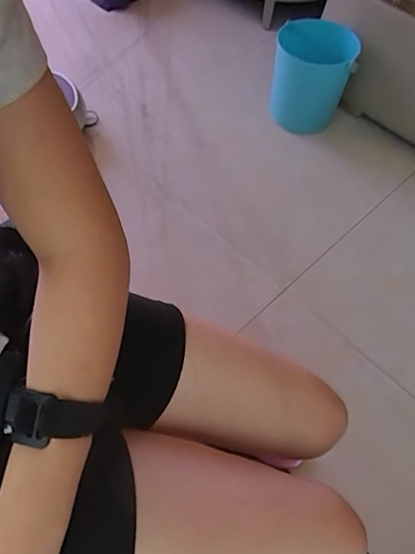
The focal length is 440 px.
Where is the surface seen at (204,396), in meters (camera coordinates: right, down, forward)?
(-0.003, 0.122, 0.447)

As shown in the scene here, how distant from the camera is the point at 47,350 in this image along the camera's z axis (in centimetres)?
31.5

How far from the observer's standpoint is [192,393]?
0.446 meters

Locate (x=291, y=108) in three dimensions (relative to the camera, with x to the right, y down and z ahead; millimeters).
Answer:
(263, -526, 1369)

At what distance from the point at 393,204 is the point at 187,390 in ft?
3.437

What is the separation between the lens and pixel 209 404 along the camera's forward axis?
447 mm

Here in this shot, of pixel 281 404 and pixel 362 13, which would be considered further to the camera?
pixel 362 13

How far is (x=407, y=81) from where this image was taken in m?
1.209

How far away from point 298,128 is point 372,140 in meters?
0.249

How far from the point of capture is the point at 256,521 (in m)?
0.374

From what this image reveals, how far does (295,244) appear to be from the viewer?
55.40 inches

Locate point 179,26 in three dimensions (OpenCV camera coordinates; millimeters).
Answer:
(-124, -1093, 1917)

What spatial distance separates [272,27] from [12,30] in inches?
69.42

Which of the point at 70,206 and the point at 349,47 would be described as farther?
the point at 349,47

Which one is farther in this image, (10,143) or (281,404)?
(281,404)

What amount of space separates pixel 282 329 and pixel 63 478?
2.858ft

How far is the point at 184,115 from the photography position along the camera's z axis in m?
1.917

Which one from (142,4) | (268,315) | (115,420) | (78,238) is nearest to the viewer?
(78,238)

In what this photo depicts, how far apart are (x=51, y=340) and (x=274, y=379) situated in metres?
0.249

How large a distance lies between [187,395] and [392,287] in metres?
0.858

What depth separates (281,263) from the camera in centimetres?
132.3

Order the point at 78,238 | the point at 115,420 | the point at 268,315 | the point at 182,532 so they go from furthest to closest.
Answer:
1. the point at 268,315
2. the point at 115,420
3. the point at 182,532
4. the point at 78,238

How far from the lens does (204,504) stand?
372mm
